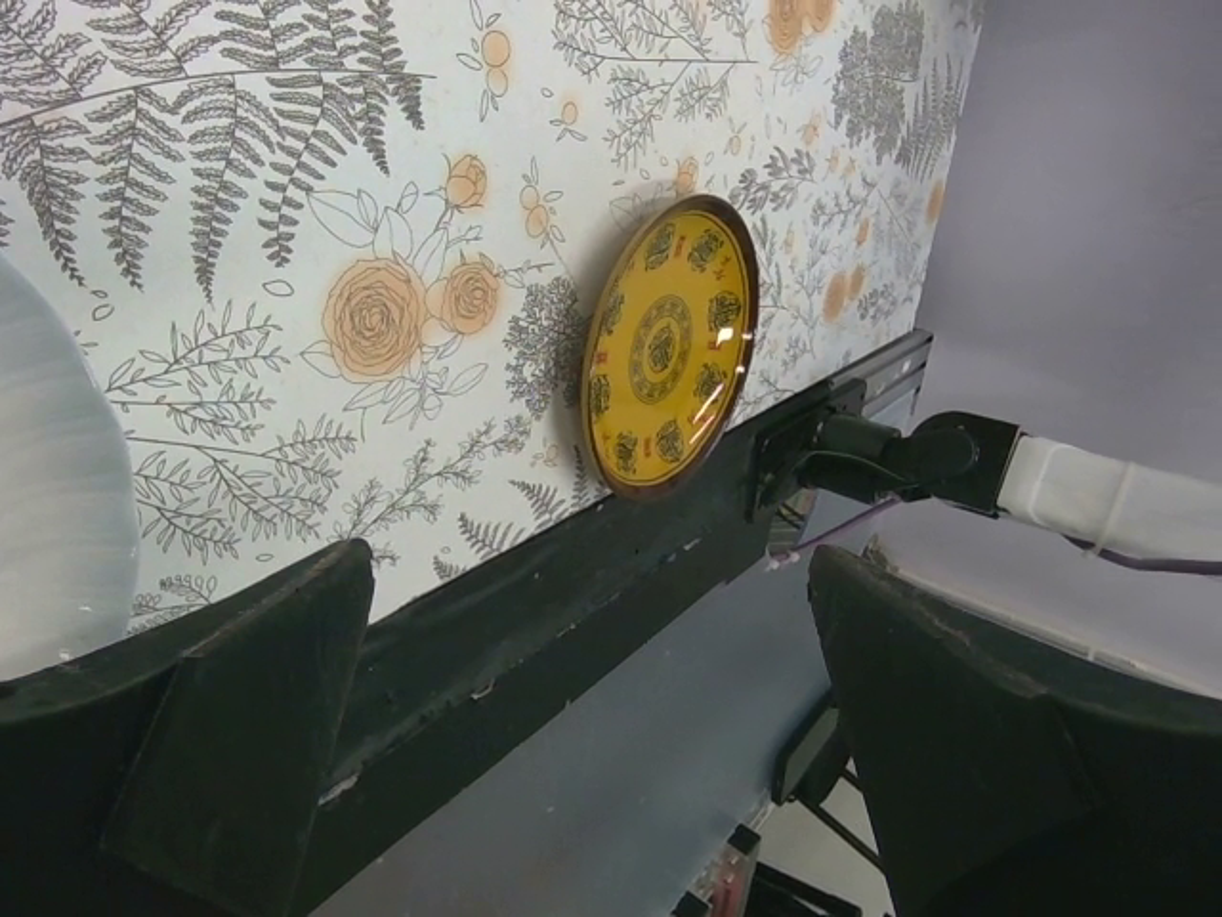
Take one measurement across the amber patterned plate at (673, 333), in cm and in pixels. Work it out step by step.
Physical size ≈ 14.8 cm
Opposite edges: (632, 498), (707, 196)
Size in the image = √((707 − 632)² + (498 − 196)²) = 311 px
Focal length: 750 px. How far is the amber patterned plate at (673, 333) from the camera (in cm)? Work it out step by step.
Distance = focal length × physical size ÷ size in the image = 750 × 14.8 ÷ 311 = 35.7 cm
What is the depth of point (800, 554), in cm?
67.0
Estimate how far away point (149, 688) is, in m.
0.076
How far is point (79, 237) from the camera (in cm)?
17.1
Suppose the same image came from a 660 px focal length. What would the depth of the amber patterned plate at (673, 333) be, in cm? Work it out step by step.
Distance = focal length × physical size ÷ size in the image = 660 × 14.8 ÷ 311 = 31.4 cm
